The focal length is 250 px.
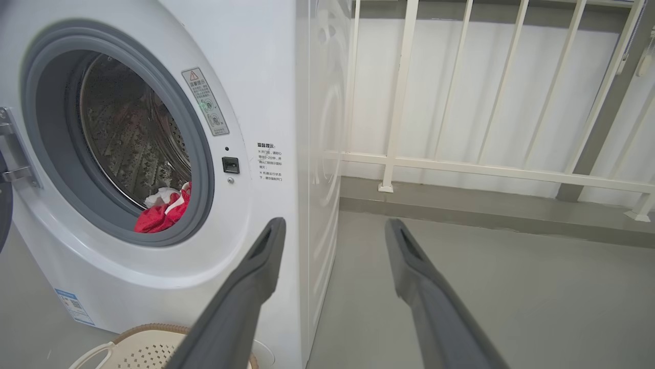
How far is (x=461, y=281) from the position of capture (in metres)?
0.79

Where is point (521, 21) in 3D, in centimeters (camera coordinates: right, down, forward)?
(70.2, -58.6, 84.6)

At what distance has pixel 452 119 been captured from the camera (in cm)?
106.7

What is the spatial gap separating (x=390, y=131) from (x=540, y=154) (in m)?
0.71

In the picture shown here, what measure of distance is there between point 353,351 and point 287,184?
0.47m

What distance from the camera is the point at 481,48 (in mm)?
956

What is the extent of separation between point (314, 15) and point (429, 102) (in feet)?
2.99

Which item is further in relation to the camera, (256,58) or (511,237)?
(511,237)

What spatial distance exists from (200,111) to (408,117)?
37.98 inches

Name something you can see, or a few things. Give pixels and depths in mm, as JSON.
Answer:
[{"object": "white railing", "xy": [461, 164], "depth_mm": 1075}]

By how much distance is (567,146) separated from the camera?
1.08 m

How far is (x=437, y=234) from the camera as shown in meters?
1.02

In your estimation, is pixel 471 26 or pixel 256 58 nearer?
pixel 256 58

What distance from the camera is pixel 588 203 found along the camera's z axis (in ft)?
3.81

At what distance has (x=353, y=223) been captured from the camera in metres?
1.05

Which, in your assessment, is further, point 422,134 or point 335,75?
point 422,134

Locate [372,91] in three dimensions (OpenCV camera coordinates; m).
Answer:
(0.202, -0.400, 1.066)

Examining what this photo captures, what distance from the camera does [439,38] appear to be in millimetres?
963
